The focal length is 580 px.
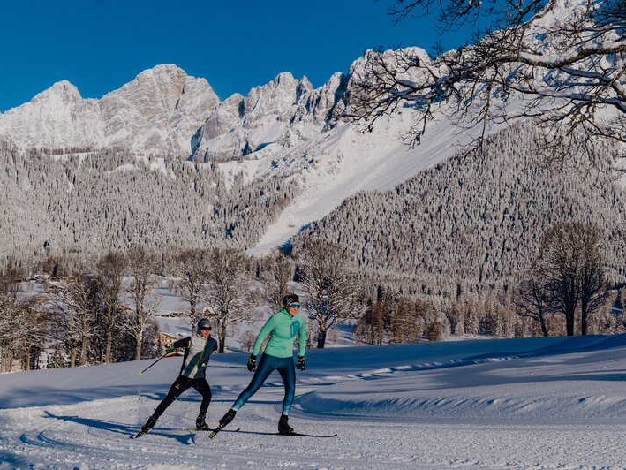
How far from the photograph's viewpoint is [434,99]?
6314 millimetres

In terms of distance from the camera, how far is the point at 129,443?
309 inches

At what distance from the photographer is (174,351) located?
9.45 metres

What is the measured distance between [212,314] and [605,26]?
142ft

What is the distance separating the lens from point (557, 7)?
6078 millimetres

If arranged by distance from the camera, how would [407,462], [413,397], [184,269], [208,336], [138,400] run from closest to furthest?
[407,462]
[208,336]
[413,397]
[138,400]
[184,269]

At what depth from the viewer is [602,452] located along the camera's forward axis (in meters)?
5.80

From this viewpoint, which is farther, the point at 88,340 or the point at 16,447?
the point at 88,340

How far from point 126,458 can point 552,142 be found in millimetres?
6759

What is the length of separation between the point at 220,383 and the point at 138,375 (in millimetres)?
8103

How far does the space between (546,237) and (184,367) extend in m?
37.0

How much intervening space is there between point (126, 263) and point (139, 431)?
46.8 metres

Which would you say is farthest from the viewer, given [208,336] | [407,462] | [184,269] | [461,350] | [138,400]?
[184,269]

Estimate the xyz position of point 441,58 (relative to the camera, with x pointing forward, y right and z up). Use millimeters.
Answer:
(6303, 1386, 1910)

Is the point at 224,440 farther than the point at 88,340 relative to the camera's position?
No

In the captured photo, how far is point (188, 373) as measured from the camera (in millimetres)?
9115

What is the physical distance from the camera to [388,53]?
6606mm

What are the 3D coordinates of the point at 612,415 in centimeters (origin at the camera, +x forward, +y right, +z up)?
(843, 432, -261)

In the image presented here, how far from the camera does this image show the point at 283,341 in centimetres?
849

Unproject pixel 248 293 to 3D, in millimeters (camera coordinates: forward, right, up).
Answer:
(50126, -5608, -5097)

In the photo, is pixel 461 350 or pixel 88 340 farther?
pixel 88 340

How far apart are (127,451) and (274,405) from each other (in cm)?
652

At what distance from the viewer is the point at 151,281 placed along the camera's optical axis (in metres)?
54.4
